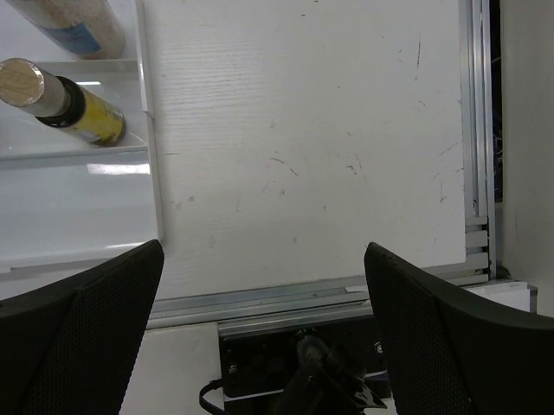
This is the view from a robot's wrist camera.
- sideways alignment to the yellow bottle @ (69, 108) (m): 0.136 left
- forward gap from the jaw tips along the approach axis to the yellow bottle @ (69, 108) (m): 0.117
